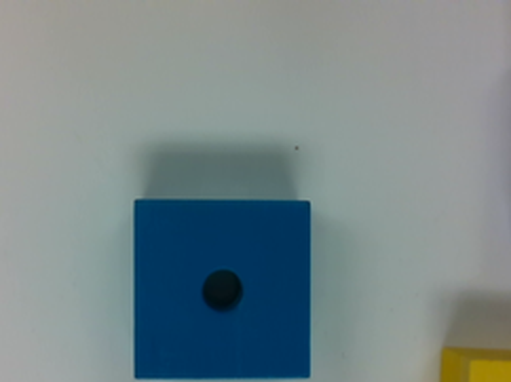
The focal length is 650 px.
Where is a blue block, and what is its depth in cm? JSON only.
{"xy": [191, 336], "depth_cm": 24.0}
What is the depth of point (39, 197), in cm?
26.7
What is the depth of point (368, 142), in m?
0.270
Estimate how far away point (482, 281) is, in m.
0.272
